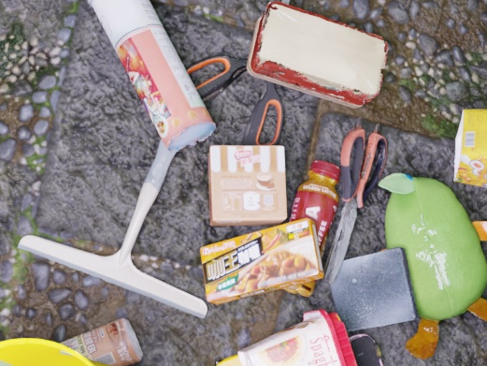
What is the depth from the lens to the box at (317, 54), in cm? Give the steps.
Opposite edges: (253, 34), (382, 77)
Physical size parallel to the image plane ≈ 17.6 cm
Apparent size = √((382 - 253)² + (77 - 34)²) = 136 px
Focal length ≈ 860 px
Distance from the camera = focal length · physical size / apparent size = 860 · 17.6 / 136 = 111.3 cm
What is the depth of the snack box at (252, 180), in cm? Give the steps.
Opposite edges: (247, 144), (247, 225)
Physical size parallel to the image plane ≈ 10.4 cm
Apparent size = 225 - 144 = 81 px
Distance from the camera = focal length · physical size / apparent size = 860 · 10.4 / 81 = 110.4 cm
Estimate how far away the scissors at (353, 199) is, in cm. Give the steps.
Opposite edges: (350, 130), (332, 283)
Physical size parallel to the image plane ≈ 20.1 cm
Apparent size = √((350 - 332)² + (283 - 130)²) = 154 px
Distance from the camera = focal length · physical size / apparent size = 860 · 20.1 / 154 = 112.2 cm
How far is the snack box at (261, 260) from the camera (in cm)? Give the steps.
Opposite edges: (202, 271), (320, 254)
Physical size parallel to the image plane ≈ 15.1 cm
Apparent size = √((320 - 202)² + (271 - 254)²) = 119 px
Distance from the camera = focal length · physical size / apparent size = 860 · 15.1 / 119 = 109.1 cm
